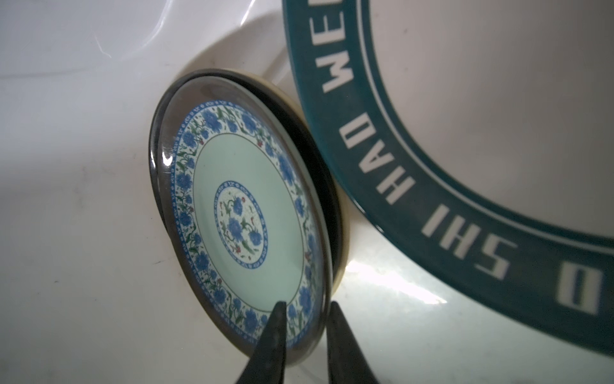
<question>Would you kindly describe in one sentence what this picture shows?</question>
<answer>A plate with a blue floral border leans with other dishes beside a large teal-rimmed one with white lettering, all on a glossy white surface, with dark gripper tips at the bottom edge.</answer>
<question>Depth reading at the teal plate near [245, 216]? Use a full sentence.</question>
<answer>In camera coordinates, the teal plate near [245, 216] has a depth of 136 millimeters.</answer>
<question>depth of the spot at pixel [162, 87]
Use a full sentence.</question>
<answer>The spot at pixel [162, 87] appears at a camera distance of 135 millimeters.</answer>
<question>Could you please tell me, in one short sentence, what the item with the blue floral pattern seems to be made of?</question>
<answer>It seems to be made of a glossy ceramic or melamine-like material.</answer>
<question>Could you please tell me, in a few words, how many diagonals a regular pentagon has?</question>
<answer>Five diagonals</answer>
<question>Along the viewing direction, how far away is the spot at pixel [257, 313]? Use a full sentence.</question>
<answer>The scene depth at the spot at pixel [257, 313] is 146 millimeters.</answer>
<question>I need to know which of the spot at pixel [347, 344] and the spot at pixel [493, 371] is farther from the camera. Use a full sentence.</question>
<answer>In this photo, of the spot at pixel [347, 344] and the spot at pixel [493, 371], the more distant one is the spot at pixel [493, 371].</answer>
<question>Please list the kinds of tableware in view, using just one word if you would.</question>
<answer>Plates</answer>
